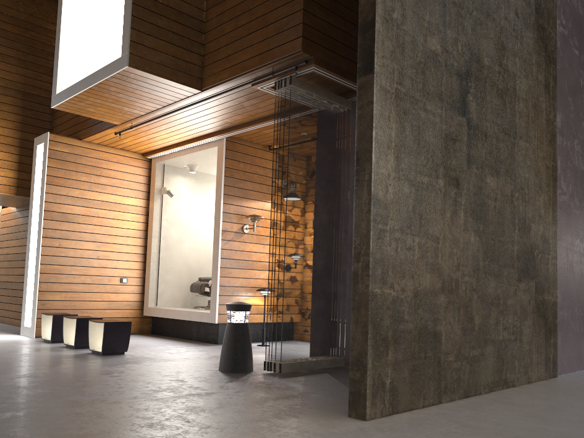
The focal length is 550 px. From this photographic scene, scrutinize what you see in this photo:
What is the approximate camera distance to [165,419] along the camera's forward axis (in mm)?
3349

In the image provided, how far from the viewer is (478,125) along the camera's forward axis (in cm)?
483

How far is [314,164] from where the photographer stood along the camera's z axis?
5.78m

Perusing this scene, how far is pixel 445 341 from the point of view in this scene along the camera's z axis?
4.24 meters

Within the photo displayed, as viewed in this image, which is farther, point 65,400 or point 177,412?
point 65,400

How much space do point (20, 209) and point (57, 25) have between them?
4371mm

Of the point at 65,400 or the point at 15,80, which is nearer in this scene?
the point at 65,400

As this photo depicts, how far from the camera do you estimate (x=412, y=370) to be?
12.8ft

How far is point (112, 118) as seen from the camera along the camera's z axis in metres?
7.45

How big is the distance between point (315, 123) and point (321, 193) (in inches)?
29.0

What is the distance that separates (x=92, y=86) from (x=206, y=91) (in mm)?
1293

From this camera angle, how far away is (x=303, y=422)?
3387mm

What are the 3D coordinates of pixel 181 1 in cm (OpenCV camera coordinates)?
(-124, -243, 624)

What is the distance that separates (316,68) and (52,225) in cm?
500

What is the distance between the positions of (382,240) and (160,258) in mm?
6263

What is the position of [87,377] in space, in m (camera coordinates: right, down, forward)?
(-1.80, 1.40, 4.73)

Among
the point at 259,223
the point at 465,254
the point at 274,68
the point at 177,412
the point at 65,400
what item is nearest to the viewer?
the point at 177,412

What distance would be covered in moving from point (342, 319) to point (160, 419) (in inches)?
116

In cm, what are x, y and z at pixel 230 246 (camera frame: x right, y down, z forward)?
(-91, 40, 800)

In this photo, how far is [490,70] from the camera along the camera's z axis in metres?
5.07

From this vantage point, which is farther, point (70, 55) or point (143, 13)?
point (70, 55)

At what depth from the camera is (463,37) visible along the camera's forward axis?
473 cm

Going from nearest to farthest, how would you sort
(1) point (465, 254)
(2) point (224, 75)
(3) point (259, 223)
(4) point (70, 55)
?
(1) point (465, 254), (2) point (224, 75), (4) point (70, 55), (3) point (259, 223)
